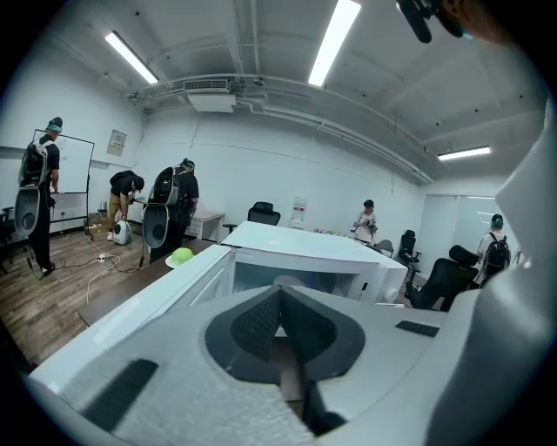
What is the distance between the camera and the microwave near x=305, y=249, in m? The depth is 0.280 meters.
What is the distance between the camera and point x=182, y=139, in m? The depth is 2.319 meters.
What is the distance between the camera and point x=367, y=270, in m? The depth is 0.262 meters.
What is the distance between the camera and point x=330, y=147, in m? The depth is 2.543 meters.
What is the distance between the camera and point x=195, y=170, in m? The depth is 2.422 meters.
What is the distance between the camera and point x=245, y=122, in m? The depth is 2.375 meters.
